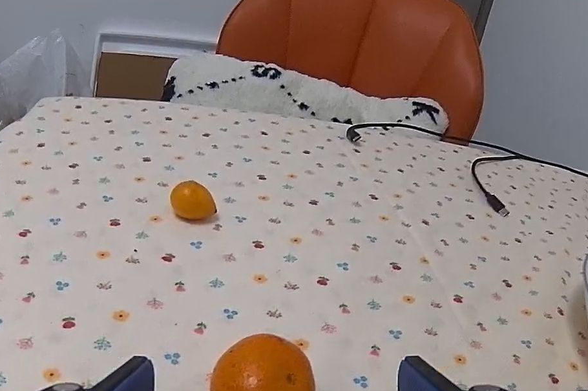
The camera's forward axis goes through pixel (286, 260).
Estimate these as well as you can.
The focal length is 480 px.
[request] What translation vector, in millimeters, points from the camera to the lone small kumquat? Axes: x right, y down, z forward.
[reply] (-53, -30, 291)
